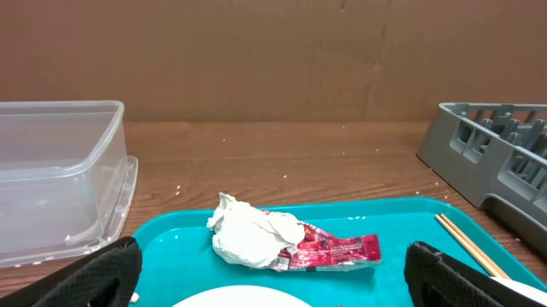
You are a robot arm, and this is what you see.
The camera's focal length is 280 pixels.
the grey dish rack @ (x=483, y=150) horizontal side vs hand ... right
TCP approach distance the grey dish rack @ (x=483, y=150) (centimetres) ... 30.0
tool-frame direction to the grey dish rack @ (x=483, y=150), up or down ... down
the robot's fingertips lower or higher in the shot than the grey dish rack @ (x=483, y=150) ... lower
